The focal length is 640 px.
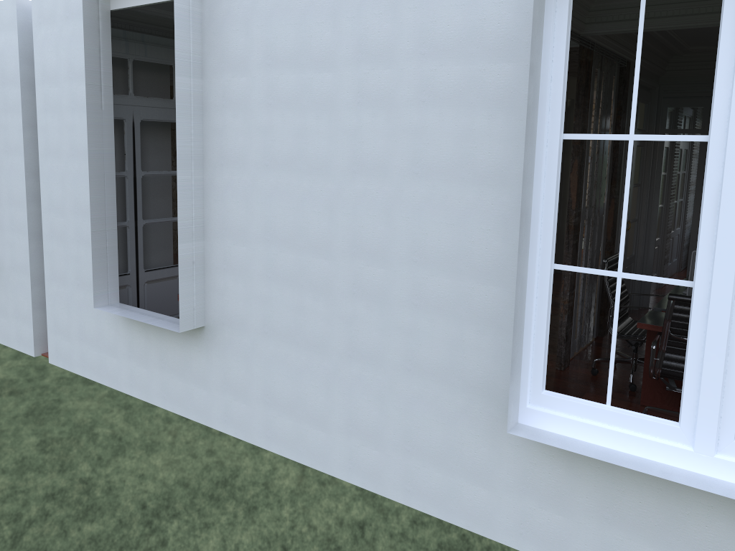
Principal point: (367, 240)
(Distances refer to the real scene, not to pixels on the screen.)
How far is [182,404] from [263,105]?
7.13 feet

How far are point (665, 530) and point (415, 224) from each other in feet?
5.66

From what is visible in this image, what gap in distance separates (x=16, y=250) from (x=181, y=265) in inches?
96.6

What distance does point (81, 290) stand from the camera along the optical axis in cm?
502

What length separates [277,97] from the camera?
3.64m

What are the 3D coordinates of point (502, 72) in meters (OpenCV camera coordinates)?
(0.61, -0.75, 2.85)

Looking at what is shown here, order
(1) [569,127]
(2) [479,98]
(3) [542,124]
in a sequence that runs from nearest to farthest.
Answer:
(3) [542,124], (2) [479,98], (1) [569,127]

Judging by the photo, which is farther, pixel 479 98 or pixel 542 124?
pixel 479 98

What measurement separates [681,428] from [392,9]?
227 cm

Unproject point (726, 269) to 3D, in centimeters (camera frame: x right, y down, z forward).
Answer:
(130, 11, 231)

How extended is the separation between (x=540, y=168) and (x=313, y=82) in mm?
1421

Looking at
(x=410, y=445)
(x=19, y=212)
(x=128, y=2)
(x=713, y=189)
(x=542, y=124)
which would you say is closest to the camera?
(x=713, y=189)

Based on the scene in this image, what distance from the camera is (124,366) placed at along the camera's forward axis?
4789 millimetres

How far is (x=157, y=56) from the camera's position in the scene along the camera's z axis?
5565 millimetres

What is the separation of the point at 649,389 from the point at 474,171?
2.80 m

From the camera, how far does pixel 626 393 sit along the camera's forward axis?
16.6 feet

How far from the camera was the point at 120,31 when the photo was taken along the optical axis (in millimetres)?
5291

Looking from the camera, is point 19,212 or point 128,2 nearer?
point 128,2

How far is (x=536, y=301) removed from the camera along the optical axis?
2.75 m

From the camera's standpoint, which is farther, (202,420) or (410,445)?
(202,420)

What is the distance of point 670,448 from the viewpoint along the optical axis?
2483 mm

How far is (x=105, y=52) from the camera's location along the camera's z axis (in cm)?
444

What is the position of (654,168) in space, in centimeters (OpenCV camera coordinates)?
(343, -86, 758)
